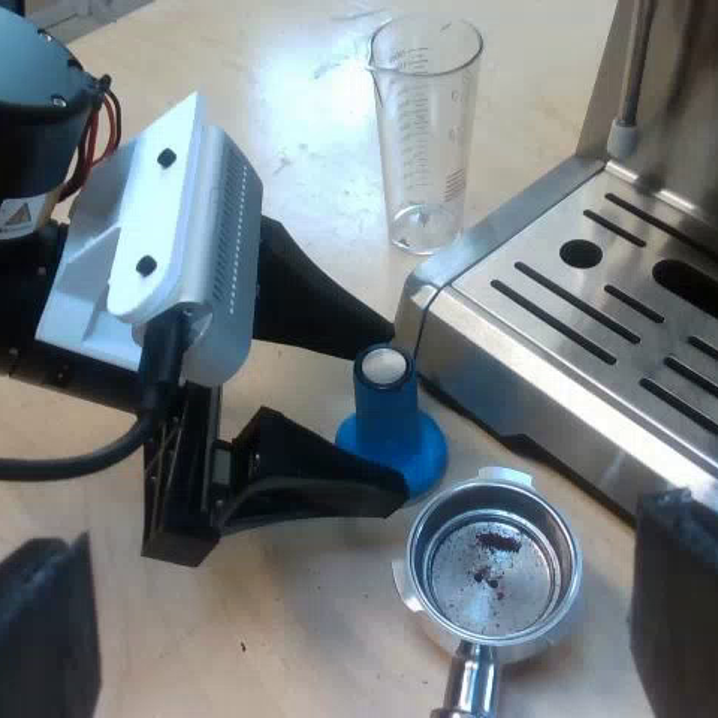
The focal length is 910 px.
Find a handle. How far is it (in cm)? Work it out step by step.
Pixel: (470, 688)
Endpoints: (447, 679), (499, 687)
Apparent size = sqrt((499 - 447)^2 + (687 - 679)^2) = 53 px
Actual size: about 1.8 cm
Depth = focal length * actual size / apparent size = 910 * 1.8 / 53 = 30.9 cm
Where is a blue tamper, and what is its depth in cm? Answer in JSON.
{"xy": [386, 433], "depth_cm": 37.7}
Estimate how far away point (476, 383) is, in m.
0.398
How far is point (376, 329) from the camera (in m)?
0.389
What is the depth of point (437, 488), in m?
0.404
